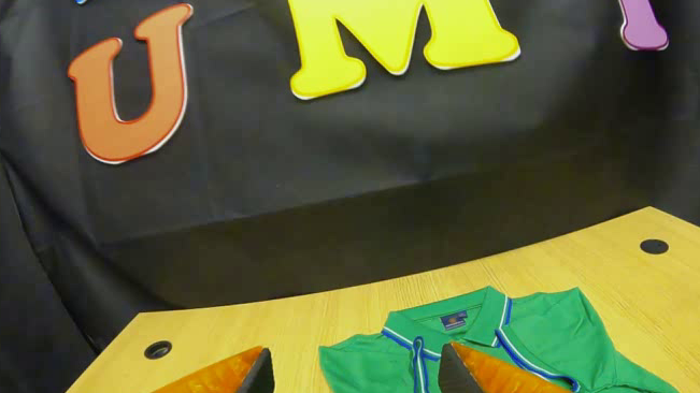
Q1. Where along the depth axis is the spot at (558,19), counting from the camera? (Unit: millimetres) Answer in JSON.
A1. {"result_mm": 385}

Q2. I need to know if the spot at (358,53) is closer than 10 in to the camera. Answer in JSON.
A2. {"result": false}

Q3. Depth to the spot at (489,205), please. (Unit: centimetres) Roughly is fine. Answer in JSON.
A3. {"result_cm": 48}

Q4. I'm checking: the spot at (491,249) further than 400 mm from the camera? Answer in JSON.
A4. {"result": true}

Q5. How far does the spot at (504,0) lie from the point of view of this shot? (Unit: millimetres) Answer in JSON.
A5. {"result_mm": 390}

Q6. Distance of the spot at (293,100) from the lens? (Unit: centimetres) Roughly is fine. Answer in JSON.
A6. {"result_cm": 46}

